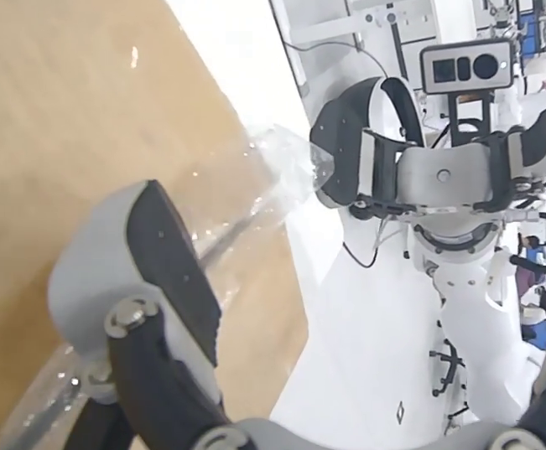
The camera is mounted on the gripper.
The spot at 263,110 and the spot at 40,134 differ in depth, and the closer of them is the spot at 40,134.
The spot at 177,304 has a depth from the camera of 3.7 inches.
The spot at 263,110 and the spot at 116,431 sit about 17.9 inches from each other.
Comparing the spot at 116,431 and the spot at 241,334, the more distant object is the spot at 241,334.
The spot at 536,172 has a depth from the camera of 7.1 inches.
